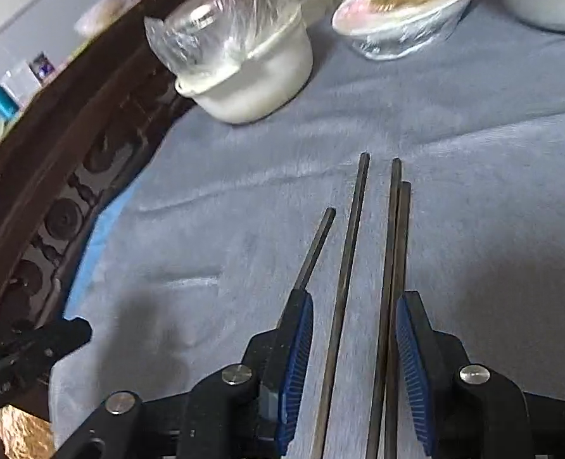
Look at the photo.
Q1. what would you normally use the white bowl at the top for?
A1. holding food or other small things

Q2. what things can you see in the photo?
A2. thin dark sticks, a white bowl with clear plastic in it, another bowl, grey cloth, dark carved wood, black gripper

Q3. what depth is the dark carved sideboard @ (x=46, y=196) at
A3. 45.0 cm

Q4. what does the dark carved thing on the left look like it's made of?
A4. it looks like it's made of dark wood.

